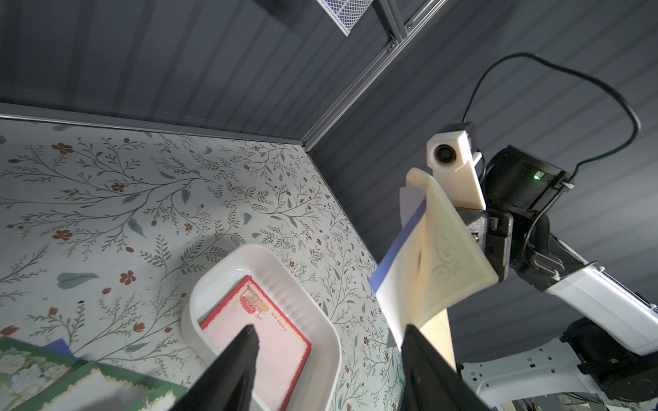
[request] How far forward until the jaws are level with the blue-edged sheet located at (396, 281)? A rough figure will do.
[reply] 4 centimeters
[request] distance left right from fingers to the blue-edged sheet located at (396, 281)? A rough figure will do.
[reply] right: 4 centimeters
